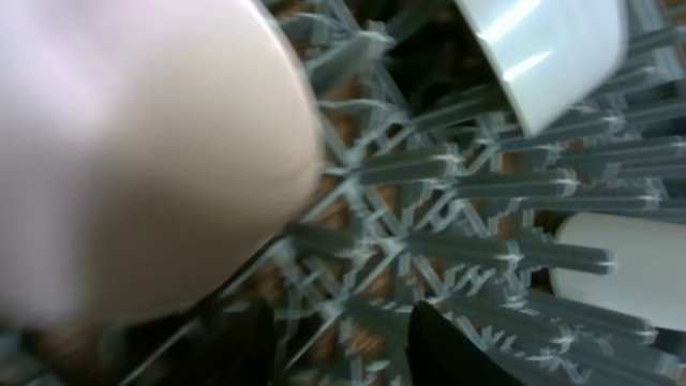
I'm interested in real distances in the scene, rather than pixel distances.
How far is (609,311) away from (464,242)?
0.12m

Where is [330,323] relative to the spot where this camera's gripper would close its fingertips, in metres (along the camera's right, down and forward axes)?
(-0.005, 0.040, 0.102)

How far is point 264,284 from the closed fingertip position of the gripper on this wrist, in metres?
0.10

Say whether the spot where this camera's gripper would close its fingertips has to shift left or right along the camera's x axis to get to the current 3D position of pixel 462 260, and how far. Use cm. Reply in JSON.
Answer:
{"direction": "right", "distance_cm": 5.9}

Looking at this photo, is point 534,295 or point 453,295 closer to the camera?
point 453,295

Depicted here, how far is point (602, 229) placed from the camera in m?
0.23

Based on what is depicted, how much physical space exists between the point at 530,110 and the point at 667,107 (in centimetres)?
20.9

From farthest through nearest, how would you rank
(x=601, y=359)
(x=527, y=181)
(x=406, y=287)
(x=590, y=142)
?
(x=590, y=142) → (x=601, y=359) → (x=406, y=287) → (x=527, y=181)

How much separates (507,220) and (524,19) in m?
0.16

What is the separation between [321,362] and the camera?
0.20 m

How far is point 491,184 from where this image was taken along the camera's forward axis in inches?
8.30

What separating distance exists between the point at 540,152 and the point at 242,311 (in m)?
0.23

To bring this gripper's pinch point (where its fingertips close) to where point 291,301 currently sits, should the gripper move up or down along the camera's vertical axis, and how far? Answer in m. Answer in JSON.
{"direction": "down", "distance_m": 0.025}

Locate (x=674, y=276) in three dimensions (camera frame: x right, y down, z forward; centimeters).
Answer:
(18.5, 4.7, 19.1)

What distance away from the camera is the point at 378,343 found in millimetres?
209

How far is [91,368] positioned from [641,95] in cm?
42.0

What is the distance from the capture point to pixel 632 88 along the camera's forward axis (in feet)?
0.69

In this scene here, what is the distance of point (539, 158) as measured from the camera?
254 mm

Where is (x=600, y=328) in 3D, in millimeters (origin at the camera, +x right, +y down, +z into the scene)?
(156, 82, 206)

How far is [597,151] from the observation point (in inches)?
10.25

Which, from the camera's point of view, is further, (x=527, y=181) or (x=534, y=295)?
(x=534, y=295)

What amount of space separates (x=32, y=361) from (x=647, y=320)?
0.30 m

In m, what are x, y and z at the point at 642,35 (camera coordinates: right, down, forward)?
(0.217, -0.111, 0.247)

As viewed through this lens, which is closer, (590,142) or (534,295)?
(534,295)

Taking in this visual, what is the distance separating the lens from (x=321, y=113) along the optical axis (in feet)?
0.65

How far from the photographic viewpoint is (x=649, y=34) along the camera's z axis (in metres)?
0.24

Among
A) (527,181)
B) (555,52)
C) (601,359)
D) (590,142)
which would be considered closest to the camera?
(555,52)
